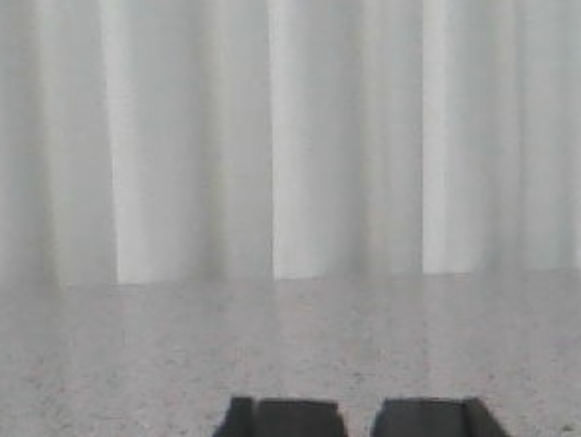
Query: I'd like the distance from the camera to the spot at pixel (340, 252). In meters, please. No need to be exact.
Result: 0.82 m.
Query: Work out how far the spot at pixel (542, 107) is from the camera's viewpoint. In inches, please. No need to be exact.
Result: 31 in.
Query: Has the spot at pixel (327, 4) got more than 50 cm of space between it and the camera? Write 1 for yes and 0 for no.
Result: 1
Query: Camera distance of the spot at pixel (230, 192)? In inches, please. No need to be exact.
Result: 33 in.
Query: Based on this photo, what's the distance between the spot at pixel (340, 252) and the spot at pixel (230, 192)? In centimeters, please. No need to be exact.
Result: 11 cm.
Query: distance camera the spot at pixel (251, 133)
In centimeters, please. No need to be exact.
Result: 81 cm.
